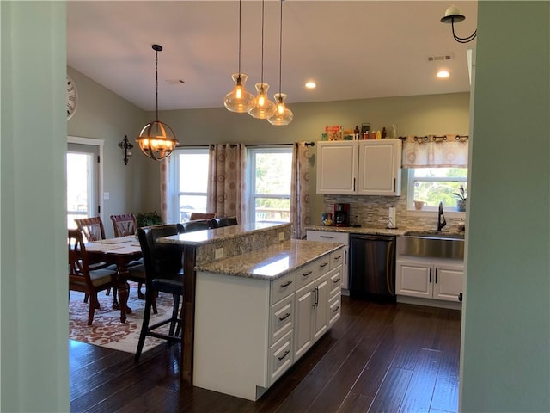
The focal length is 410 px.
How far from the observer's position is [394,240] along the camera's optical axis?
16.4 feet

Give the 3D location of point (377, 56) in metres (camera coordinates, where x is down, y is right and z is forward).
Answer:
(-1.65, 1.13, 4.52)

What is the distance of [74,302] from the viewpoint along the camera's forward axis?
4.82 metres

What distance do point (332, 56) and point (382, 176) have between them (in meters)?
1.63

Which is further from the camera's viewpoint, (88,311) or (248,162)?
(248,162)

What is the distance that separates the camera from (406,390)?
2891mm

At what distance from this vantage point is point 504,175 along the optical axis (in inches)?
44.0

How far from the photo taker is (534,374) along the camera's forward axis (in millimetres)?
1118

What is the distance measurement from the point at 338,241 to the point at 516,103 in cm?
423

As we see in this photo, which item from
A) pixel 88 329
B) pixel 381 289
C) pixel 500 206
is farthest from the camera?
pixel 381 289

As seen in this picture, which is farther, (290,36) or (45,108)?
(290,36)

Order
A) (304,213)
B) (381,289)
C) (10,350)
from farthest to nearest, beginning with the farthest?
(304,213), (381,289), (10,350)

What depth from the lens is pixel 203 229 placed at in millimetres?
4066

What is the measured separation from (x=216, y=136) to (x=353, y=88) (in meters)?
2.35

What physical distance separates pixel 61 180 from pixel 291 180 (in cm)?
552

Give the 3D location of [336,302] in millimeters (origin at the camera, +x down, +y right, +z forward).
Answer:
(921, 590, 3959)

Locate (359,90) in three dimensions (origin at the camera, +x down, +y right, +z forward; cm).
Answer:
(-153, 112, 546)

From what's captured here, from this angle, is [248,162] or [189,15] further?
[248,162]

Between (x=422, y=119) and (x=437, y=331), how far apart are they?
2715 mm

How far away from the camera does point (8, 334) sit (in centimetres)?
49

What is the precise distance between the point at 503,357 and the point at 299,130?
5142 mm

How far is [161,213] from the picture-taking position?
7004 millimetres

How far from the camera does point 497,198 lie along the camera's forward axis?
1128 millimetres
